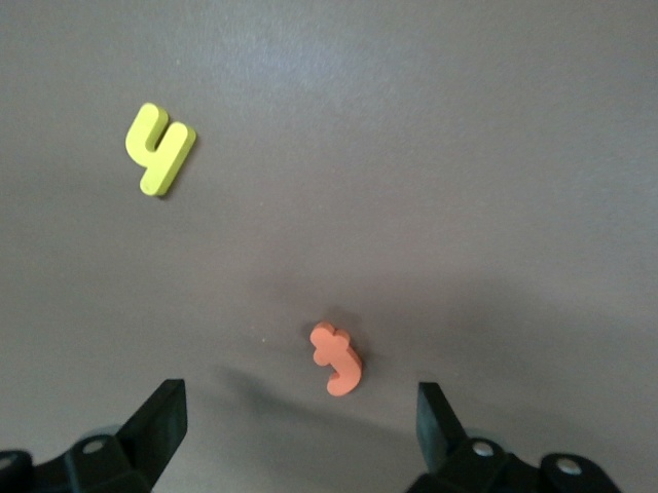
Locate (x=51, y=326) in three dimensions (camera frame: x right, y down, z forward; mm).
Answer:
(-137, 38, 193)

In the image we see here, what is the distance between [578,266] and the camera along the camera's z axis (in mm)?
159

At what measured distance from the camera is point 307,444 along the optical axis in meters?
0.18

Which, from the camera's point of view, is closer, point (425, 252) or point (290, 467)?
point (425, 252)

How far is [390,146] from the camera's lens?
0.534 feet

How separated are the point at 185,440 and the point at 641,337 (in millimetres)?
207

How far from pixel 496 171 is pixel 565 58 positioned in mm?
49

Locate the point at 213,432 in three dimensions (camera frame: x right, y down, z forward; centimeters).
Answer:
(-5.7, 8.9, 18.9)

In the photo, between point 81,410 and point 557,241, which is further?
point 81,410

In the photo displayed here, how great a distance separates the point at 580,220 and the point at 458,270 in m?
0.05

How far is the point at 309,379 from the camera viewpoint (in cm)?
18.0

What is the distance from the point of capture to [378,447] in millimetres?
179

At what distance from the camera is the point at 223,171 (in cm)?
17.3

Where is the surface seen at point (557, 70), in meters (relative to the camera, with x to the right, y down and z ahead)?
(0.087, -0.068, 0.151)

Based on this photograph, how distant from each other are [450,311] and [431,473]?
0.09 meters

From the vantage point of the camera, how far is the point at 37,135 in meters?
0.18

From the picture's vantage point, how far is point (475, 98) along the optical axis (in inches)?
6.16

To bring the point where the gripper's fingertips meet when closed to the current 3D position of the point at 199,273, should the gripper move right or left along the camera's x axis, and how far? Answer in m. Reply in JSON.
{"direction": "left", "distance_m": 0.049}

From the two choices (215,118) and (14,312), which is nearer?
(215,118)

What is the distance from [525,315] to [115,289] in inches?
7.23

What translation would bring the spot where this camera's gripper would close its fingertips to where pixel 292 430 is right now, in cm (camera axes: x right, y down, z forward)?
(-0.7, 2.5, 2.0)

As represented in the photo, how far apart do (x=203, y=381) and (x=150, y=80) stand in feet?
0.45

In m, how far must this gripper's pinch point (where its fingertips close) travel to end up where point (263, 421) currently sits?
0.04

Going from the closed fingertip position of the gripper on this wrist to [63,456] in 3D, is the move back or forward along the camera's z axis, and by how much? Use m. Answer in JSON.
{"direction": "back", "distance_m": 0.059}

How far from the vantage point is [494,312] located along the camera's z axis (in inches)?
6.52
